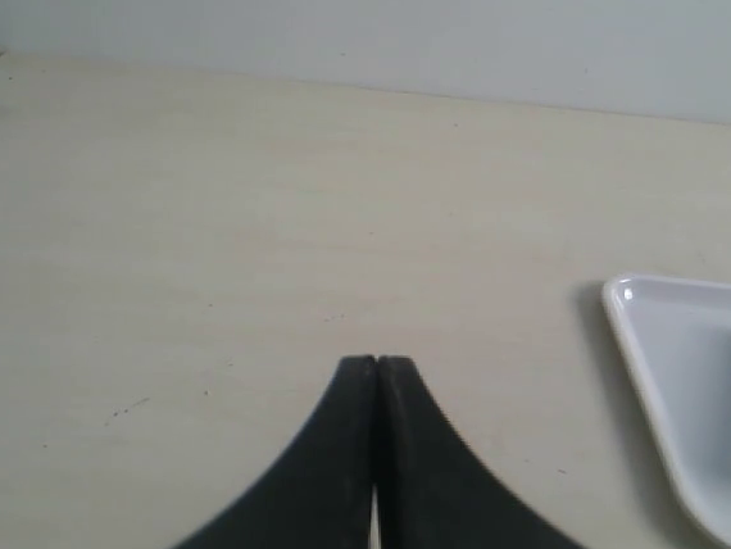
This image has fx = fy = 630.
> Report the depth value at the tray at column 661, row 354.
38.7 cm
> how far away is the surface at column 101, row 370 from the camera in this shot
34.2 cm
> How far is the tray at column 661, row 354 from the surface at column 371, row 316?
17.7 cm
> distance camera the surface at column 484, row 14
61.1 cm
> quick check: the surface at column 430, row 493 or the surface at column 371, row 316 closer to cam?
the surface at column 430, row 493
